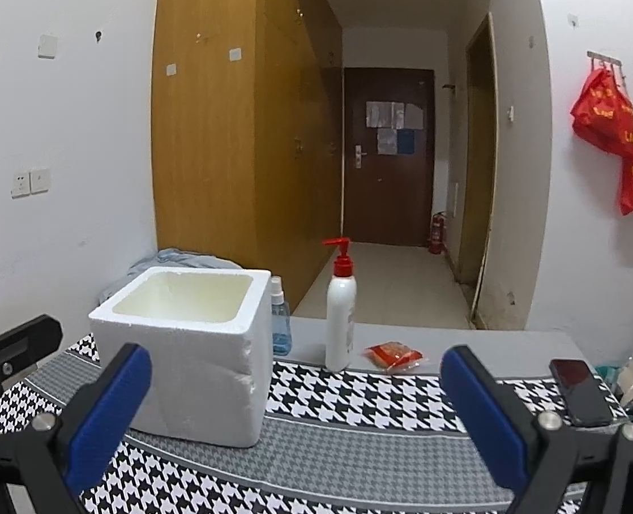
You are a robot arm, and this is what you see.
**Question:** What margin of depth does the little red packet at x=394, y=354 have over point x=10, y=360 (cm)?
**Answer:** Looks like 41.7 cm.

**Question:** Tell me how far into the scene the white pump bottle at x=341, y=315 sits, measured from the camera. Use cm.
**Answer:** Approximately 47.8 cm.

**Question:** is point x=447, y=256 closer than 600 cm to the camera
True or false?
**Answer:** True.

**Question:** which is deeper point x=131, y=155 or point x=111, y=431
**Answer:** I'd go with point x=131, y=155.

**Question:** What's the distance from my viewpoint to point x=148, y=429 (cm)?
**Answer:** 34.1 cm, roughly.

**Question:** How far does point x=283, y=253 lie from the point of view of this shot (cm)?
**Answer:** It's roughly 201.2 cm from the lens.

